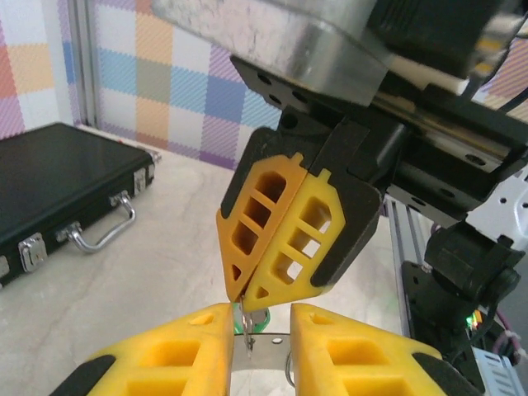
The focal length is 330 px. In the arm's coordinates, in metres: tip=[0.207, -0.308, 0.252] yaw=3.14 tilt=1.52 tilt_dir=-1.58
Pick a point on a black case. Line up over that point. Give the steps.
Black case: at (63, 172)
Going straight down, the gripper lands at: (262, 321)
Error right in the image ≈ -0.249 m
Error up in the image ≈ 0.344 m
Image right, in the arm's axes = (cos(yaw), sin(yaw)) = (cos(3.14), sin(3.14)) = (-1.000, 0.002)
Image up, in the arm's axes = (-sin(yaw), cos(yaw)) = (-0.002, -1.000)
Move = error right · image right + error up · image up = -0.249 · (-1.000, 0.002) + 0.344 · (-0.002, -1.000) = (0.248, -0.344) m
Goal = tip + move = (0.207, -0.308) + (0.248, -0.344) = (0.455, -0.652) m
Distance to move = √(0.248² + (-0.344)²) = 0.424 m
Already lined up (within 0.02 m)? 0.424 ≥ 0.02, so no
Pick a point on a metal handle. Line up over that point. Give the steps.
Metal handle: at (72, 231)
Going straight down, the gripper lands at: (262, 321)
Error right in the image ≈ -0.204 m
Error up in the image ≈ 0.270 m
Image right, in the arm's axes = (cos(yaw), sin(yaw)) = (cos(3.14), sin(3.14)) = (-1.000, 0.002)
Image up, in the arm's axes = (-sin(yaw), cos(yaw)) = (-0.002, -1.000)
Move = error right · image right + error up · image up = -0.204 · (-1.000, 0.002) + 0.270 · (-0.002, -1.000) = (0.203, -0.270) m
Goal = tip + move = (0.207, -0.308) + (0.203, -0.270) = (0.410, -0.578) m
Distance to move = √(0.203² + (-0.270)²) = 0.338 m
Already lined up (within 0.02 m)? 0.338 ≥ 0.02, so no
